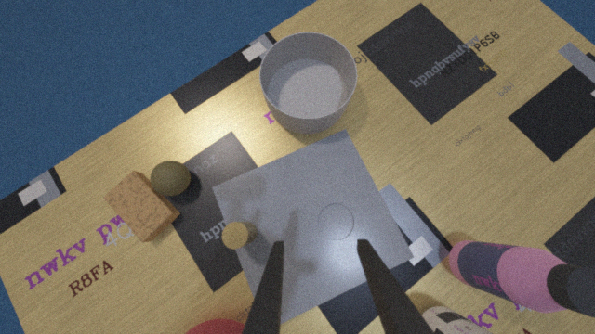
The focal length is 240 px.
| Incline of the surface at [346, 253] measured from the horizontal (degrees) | 0° |
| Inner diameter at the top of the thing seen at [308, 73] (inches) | 4in |
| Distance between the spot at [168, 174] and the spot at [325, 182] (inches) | 7in |
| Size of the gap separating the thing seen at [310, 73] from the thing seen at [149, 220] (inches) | 6in |
